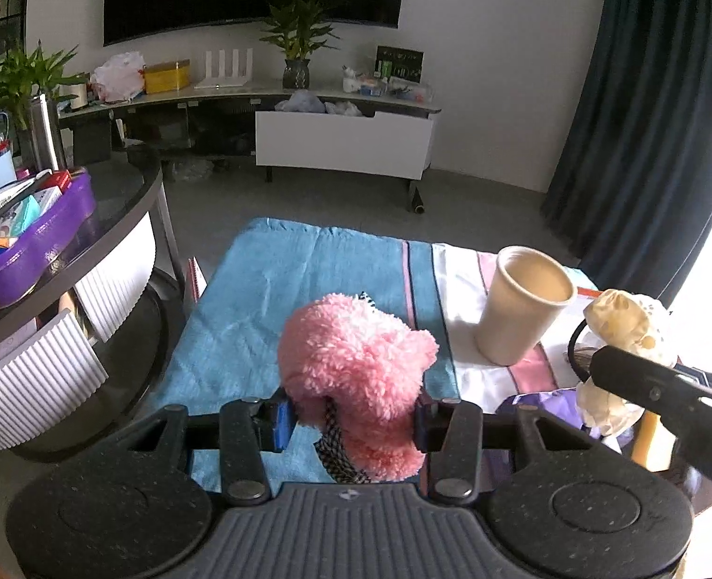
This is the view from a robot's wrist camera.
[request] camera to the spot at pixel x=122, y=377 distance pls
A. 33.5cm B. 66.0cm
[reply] B
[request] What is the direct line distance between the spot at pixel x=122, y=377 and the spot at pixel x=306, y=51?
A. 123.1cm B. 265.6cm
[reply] A
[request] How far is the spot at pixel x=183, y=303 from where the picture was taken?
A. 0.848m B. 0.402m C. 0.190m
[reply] A
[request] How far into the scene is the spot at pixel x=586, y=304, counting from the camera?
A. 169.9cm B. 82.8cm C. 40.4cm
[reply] C
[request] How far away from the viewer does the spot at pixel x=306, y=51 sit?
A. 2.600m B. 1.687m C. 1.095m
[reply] C
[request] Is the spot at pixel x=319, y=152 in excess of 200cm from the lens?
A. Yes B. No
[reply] B
